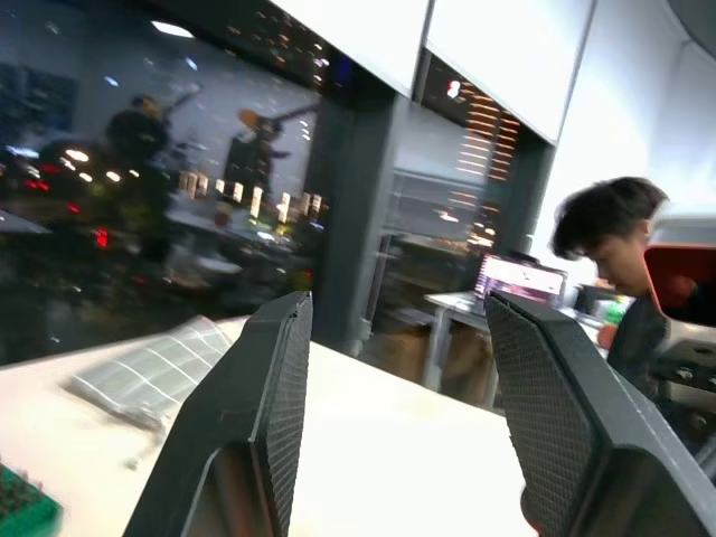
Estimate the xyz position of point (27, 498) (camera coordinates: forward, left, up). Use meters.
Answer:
(0.299, 0.229, -0.158)

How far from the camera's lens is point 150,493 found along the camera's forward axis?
57 millimetres

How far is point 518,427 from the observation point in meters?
0.08

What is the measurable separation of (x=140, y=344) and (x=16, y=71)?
648 mm

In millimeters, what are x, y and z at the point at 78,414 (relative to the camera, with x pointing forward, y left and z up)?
(440, 284, -146)

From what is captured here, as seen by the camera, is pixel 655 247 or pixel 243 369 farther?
pixel 655 247

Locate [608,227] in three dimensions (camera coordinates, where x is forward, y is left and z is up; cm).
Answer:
(86.9, -49.3, 8.5)

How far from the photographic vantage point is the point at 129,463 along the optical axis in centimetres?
38.6

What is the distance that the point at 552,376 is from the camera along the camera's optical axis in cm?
7.0

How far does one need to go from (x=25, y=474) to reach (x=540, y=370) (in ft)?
1.39

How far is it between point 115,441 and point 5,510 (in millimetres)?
124

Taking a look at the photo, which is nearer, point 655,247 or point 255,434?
point 255,434

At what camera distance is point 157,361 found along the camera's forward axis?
1.695ft

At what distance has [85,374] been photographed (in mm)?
484

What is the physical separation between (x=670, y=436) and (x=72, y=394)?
553 mm

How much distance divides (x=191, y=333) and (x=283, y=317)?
55.7 centimetres

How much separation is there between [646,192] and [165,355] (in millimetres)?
901

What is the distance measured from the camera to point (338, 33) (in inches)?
46.71

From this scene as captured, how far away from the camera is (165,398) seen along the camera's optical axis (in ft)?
1.55

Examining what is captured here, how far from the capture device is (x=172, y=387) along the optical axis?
19.30 inches
